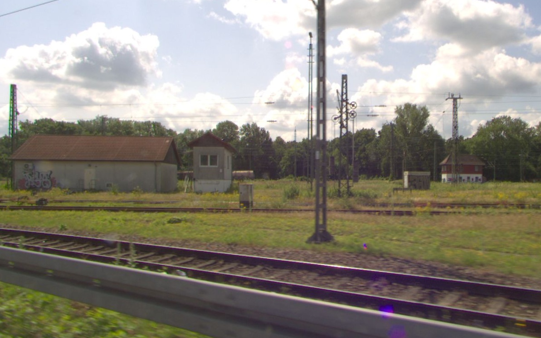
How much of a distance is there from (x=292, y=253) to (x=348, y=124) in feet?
79.9

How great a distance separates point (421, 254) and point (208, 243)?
5.24 metres

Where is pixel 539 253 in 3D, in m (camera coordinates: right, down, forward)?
(5.92, 1.79, 9.08)

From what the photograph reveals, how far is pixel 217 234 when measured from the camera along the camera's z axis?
495 inches

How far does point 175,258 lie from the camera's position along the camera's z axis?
1010cm

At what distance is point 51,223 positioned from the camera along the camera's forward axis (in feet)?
53.9

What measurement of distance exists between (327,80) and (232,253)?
471cm

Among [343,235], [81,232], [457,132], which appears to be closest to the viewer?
[343,235]

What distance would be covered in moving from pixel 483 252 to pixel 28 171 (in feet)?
176

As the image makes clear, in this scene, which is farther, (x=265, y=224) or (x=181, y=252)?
(x=265, y=224)

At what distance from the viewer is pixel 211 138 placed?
157ft

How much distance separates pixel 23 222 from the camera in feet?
56.7

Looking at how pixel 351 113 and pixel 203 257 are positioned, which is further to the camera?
pixel 351 113

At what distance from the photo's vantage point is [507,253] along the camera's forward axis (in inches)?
365

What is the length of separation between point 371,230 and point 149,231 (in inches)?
250

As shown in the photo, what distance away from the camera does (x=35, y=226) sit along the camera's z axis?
1616cm

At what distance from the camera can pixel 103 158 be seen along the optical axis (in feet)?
173

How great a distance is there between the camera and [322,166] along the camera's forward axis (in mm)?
10789

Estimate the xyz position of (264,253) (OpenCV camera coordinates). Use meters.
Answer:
(-0.11, 1.77, 9.82)

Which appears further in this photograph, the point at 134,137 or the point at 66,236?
the point at 134,137

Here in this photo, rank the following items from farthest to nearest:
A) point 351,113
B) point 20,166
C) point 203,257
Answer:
point 20,166 → point 351,113 → point 203,257

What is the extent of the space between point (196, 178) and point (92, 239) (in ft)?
117

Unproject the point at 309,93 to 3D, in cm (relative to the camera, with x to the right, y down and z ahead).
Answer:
(316, -572, 3486)
